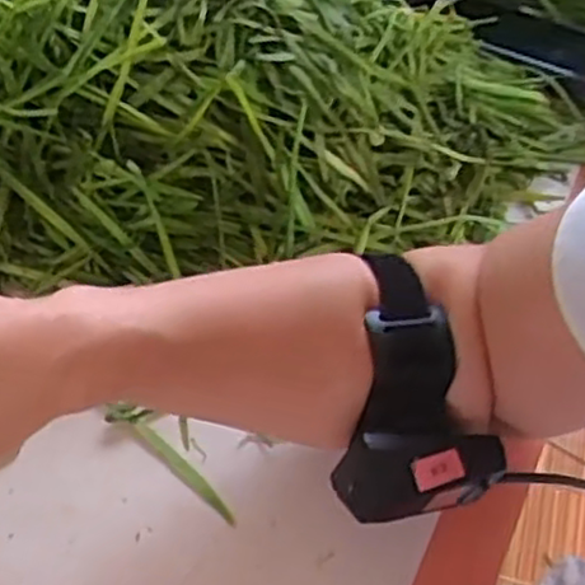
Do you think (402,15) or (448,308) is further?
(402,15)

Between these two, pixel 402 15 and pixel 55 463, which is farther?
pixel 402 15

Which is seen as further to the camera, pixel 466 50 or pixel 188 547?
pixel 466 50

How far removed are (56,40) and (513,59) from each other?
0.277m

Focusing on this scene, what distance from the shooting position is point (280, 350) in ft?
1.177

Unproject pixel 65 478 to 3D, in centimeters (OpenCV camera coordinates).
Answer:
(-11.3, 9.2, 42.7)

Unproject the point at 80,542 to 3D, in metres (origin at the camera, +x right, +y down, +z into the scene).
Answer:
(-0.101, 0.119, 0.407)

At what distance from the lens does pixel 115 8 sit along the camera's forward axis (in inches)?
19.51

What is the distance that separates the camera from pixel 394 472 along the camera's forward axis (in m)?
0.363

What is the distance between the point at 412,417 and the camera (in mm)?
392

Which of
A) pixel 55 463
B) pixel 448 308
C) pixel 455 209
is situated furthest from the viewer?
pixel 455 209

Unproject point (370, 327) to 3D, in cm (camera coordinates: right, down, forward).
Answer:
(3.2, 1.5, 37.7)

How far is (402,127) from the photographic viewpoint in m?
0.522

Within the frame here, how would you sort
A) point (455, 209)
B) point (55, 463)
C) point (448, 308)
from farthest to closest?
point (455, 209), point (55, 463), point (448, 308)

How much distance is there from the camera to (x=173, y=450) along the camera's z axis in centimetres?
43.3

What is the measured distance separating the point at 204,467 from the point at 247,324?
0.106 m

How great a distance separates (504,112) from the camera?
0.562 meters

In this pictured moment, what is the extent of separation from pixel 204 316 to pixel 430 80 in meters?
0.252

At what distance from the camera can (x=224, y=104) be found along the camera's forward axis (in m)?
0.489

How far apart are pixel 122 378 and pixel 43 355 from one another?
31mm

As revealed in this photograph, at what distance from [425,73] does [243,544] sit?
29.2 cm

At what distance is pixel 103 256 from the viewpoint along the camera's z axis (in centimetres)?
50.1

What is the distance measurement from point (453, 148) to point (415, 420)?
0.208 metres
